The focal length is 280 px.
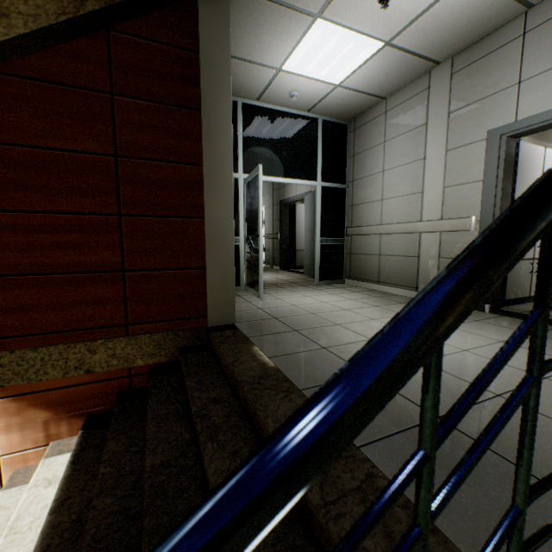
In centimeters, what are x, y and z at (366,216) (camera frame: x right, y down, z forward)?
(172, -115, 528)

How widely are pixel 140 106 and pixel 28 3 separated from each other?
0.81 m

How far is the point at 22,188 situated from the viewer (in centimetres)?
217

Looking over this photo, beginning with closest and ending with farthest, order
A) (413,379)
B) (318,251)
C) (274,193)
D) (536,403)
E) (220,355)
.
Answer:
(536,403), (413,379), (220,355), (318,251), (274,193)

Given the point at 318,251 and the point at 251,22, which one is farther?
the point at 318,251

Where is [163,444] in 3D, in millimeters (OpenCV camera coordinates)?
(-677, 1015, 1661)

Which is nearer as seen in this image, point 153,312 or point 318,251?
point 153,312

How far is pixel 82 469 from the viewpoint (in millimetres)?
1909

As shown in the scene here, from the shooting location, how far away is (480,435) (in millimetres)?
450

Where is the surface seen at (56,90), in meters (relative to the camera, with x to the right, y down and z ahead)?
(-1.74, -1.47, 2.19)

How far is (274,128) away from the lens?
16.4ft

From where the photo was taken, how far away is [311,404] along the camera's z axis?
11.9 inches

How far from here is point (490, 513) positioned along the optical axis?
2.88ft

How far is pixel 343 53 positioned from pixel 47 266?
413 cm

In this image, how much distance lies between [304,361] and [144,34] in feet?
10.0

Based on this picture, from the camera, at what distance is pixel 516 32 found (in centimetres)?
303

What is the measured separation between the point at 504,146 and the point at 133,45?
396 centimetres

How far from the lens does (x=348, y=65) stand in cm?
380

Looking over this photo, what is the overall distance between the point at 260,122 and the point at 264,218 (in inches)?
204

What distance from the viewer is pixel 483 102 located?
11.0 ft

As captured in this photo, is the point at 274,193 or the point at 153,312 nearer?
the point at 153,312

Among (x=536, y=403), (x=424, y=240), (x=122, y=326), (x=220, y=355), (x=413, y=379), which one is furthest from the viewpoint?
(x=424, y=240)

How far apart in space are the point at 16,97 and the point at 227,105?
1637 mm
